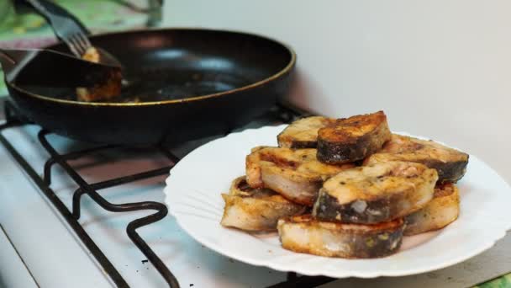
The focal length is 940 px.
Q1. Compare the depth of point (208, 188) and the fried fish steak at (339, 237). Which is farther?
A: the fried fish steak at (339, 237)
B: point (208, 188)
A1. B

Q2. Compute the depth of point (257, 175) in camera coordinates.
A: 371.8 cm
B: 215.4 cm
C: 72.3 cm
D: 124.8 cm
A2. C

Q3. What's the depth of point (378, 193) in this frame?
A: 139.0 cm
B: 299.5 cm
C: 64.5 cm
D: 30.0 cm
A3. C

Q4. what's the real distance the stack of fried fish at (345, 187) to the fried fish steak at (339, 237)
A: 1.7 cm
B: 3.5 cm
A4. B

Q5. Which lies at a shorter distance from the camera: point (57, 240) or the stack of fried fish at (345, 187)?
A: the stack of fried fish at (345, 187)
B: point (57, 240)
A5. A

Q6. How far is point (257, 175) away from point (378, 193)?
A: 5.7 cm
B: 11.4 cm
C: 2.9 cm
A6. B

